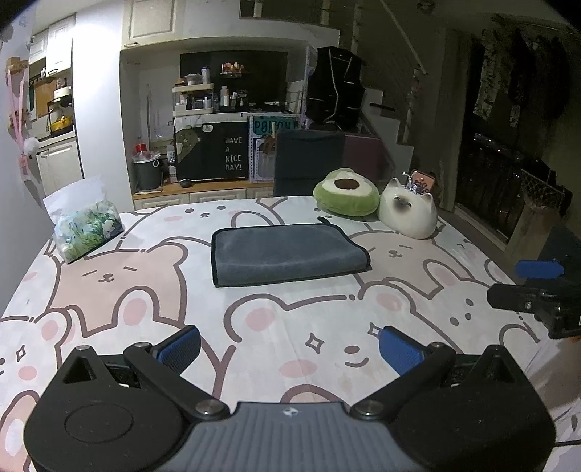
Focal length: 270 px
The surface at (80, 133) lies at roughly 149 centimetres from the camera.
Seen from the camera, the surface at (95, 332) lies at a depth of 35 centimetres.
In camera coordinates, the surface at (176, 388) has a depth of 7 centimetres.
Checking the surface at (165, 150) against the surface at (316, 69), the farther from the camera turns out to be the surface at (165, 150).
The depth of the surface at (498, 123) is 191 centimetres.
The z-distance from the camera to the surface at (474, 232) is 242 centimetres.
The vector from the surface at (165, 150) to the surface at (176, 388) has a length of 258 centimetres.
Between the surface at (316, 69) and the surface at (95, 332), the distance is 216 centimetres.
